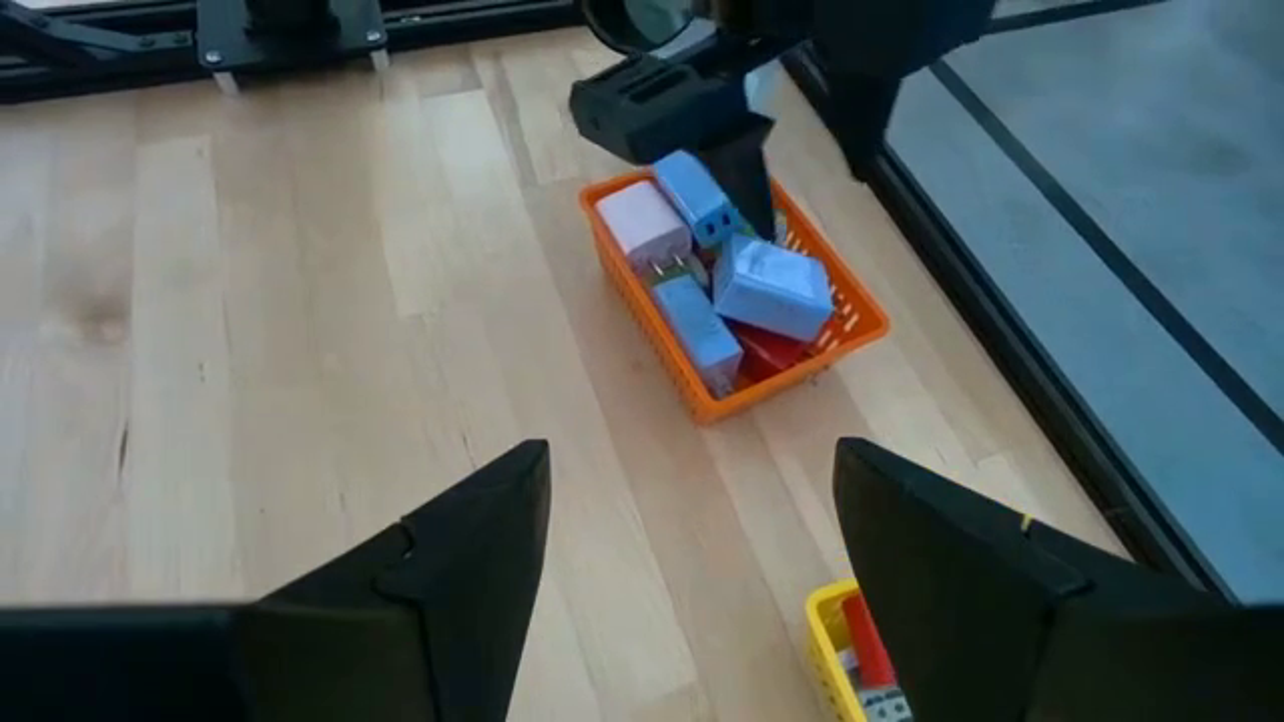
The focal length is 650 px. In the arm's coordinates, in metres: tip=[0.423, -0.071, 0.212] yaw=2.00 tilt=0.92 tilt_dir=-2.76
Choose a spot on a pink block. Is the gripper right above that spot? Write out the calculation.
Pink block: pixel (649, 229)
Going straight down, the gripper lands at: (630, 657)
Error right in the picture ≈ 0.005 m
Error up in the picture ≈ 0.204 m
Picture right, in the arm's axes = (cos(yaw), sin(yaw)) = (cos(2.00), sin(2.00)) = (-0.416, 0.909)
Picture up, in the arm's axes = (-sin(yaw), cos(yaw)) = (-0.909, -0.416)
Move = error right * picture right + error up * picture up = 0.005 * (-0.416, 0.909) + 0.204 * (-0.909, -0.416) = (-0.188, -0.080) m
Goal = tip + move = (0.423, -0.071) + (-0.188, -0.080) = (0.235, -0.151) m
Length of the move = sqrt((-0.188)^2 + (-0.080)^2) = 0.204 m
Lined up (within 0.02 m)? 0.204 >= 0.02, so no
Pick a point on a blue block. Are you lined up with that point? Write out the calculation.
Blue block: pixel (707, 339)
Going straight down, the gripper lands at: (630, 657)
Error right in the picture ≈ 0.036 m
Error up in the picture ≈ 0.144 m
Picture right, in the arm's axes = (cos(yaw), sin(yaw)) = (cos(2.00), sin(2.00)) = (-0.416, 0.909)
Picture up, in the arm's axes = (-sin(yaw), cos(yaw)) = (-0.909, -0.416)
Move = error right * picture right + error up * picture up = 0.036 * (-0.416, 0.909) + 0.144 * (-0.909, -0.416) = (-0.146, -0.027) m
Goal = tip + move = (0.423, -0.071) + (-0.146, -0.027) = (0.277, -0.098) m
Length of the move = sqrt((-0.146)^2 + (-0.027)^2) = 0.148 m
Lined up (within 0.02 m)? 0.148 >= 0.02, so no
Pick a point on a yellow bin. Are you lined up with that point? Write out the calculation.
Yellow bin: pixel (827, 624)
Going straight down, the gripper lands at: (630, 657)
Error right in the picture ≈ 0.085 m
Error up in the picture ≈ 0.010 m
Picture right, in the arm's axes = (cos(yaw), sin(yaw)) = (cos(2.00), sin(2.00)) = (-0.416, 0.909)
Picture up, in the arm's axes = (-sin(yaw), cos(yaw)) = (-0.909, -0.416)
Move = error right * picture right + error up * picture up = 0.085 * (-0.416, 0.909) + 0.010 * (-0.909, -0.416) = (-0.044, 0.073) m
Goal = tip + move = (0.423, -0.071) + (-0.044, 0.073) = (0.379, 0.002) m
Length of the move = sqrt((-0.044)^2 + 0.073^2) = 0.085 m
Lined up (within 0.02 m)? 0.085 >= 0.02, so no
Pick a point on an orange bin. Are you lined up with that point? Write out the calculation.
Orange bin: pixel (857, 323)
Going straight down, the gripper lands at: (630, 657)
Error right in the picture ≈ 0.118 m
Error up in the picture ≈ 0.159 m
Picture right, in the arm's axes = (cos(yaw), sin(yaw)) = (cos(2.00), sin(2.00)) = (-0.416, 0.909)
Picture up, in the arm's axes = (-sin(yaw), cos(yaw)) = (-0.909, -0.416)
Move = error right * picture right + error up * picture up = 0.118 * (-0.416, 0.909) + 0.159 * (-0.909, -0.416) = (-0.194, 0.041) m
Goal = tip + move = (0.423, -0.071) + (-0.194, 0.041) = (0.229, -0.030) m
Length of the move = sqrt((-0.194)^2 + 0.041^2) = 0.198 m
Lined up (within 0.02 m)? 0.198 >= 0.02, so no
